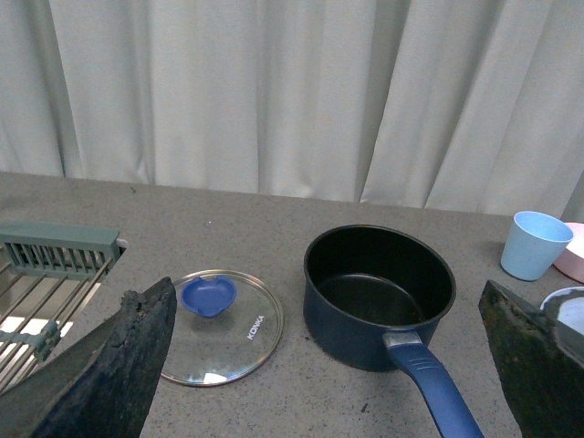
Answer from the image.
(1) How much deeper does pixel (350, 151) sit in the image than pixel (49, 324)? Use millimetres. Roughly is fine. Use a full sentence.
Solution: The difference in camera distance, pixel (350, 151) minus pixel (49, 324), is 190 millimeters.
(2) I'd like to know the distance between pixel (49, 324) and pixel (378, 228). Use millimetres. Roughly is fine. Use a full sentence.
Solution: The direct distance between pixel (49, 324) and pixel (378, 228) works out to 439 millimeters.
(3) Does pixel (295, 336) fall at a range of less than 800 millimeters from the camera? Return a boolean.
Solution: true
